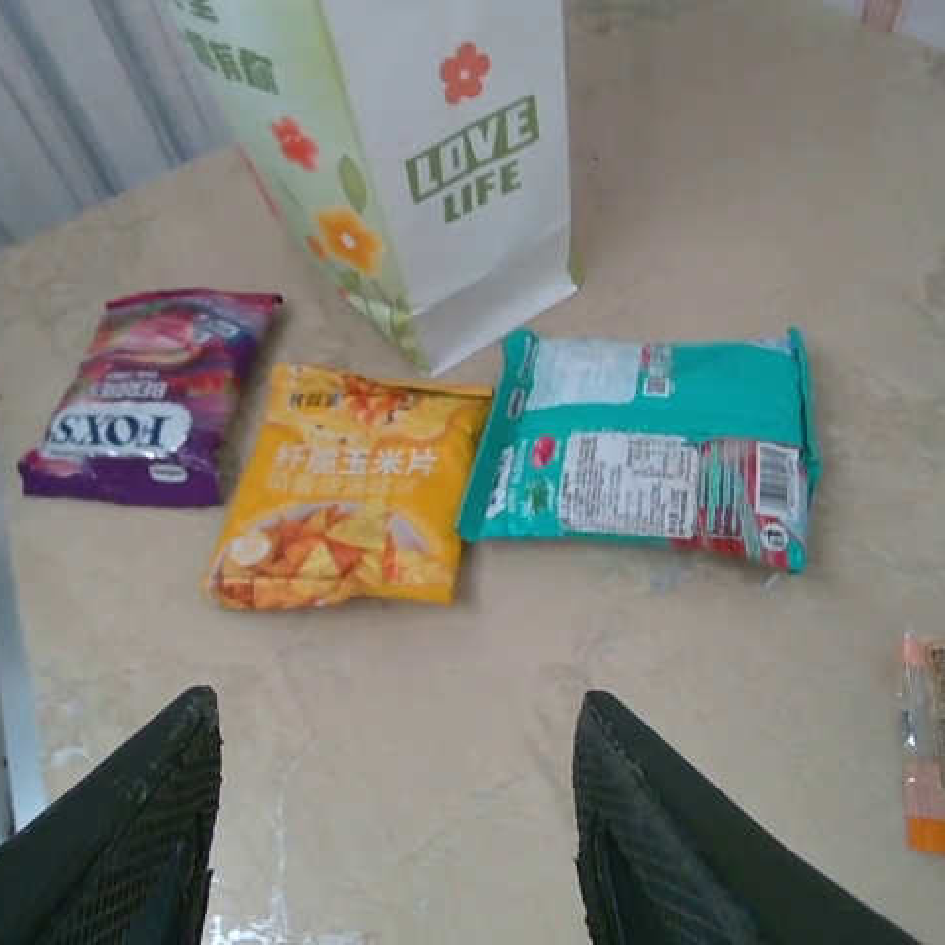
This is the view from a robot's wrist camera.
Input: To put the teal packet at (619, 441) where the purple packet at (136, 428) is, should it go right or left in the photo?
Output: Left
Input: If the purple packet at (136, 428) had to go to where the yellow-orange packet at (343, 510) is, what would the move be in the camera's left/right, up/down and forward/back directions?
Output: Right 122 mm, down 45 mm and back 52 mm
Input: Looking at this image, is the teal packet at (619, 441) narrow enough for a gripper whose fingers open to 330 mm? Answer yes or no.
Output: Yes
